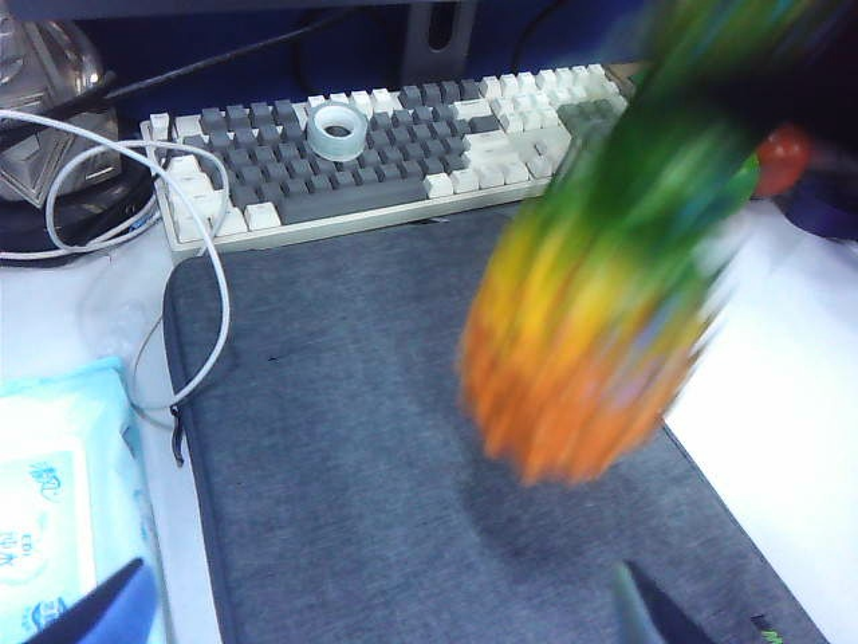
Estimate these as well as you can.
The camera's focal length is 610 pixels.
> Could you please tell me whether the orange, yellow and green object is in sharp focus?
No, it is noticeably blurred, as if by motion.
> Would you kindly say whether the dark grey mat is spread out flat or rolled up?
The dark grey mat is spread out flat.
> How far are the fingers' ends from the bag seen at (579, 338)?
14.2 centimeters.
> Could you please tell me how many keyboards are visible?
There is one keyboard.
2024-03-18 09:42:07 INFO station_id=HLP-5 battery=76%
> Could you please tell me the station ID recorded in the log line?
HLP-5
